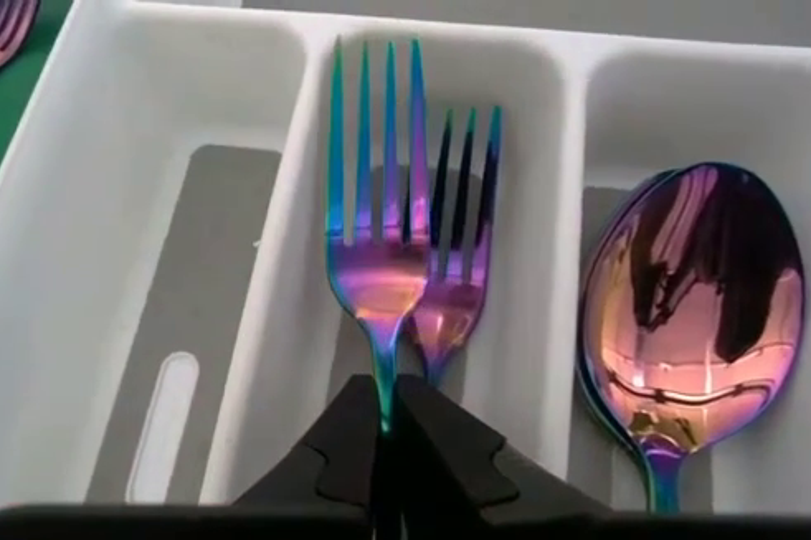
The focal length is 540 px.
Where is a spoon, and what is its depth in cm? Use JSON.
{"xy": [702, 314], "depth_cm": 11.5}
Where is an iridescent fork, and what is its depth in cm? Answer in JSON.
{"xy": [380, 278], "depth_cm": 11.1}
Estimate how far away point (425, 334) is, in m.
0.127
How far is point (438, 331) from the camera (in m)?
0.127
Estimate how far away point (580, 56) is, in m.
0.117
